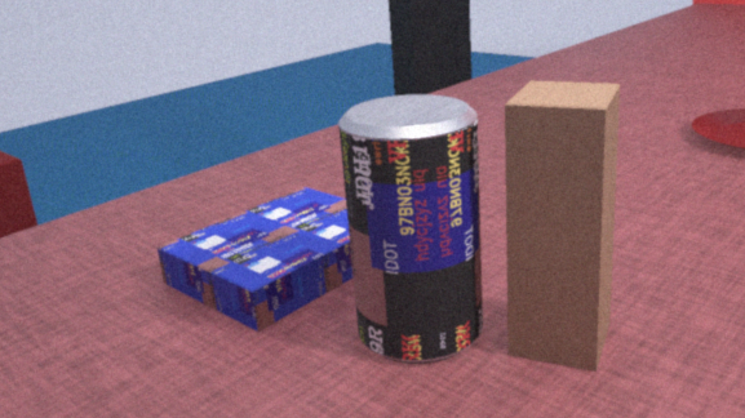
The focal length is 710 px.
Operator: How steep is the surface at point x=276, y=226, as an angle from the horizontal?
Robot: Around 0 deg.
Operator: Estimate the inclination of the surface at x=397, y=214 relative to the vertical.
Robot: Around 0 deg.
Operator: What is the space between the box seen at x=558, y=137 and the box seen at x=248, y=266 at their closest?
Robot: Around 4 inches.
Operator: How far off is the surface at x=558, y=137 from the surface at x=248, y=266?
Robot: Around 8 inches.
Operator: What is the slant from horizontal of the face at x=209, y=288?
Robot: Around 90 deg.
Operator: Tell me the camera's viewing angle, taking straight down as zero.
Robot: Around 67 deg.
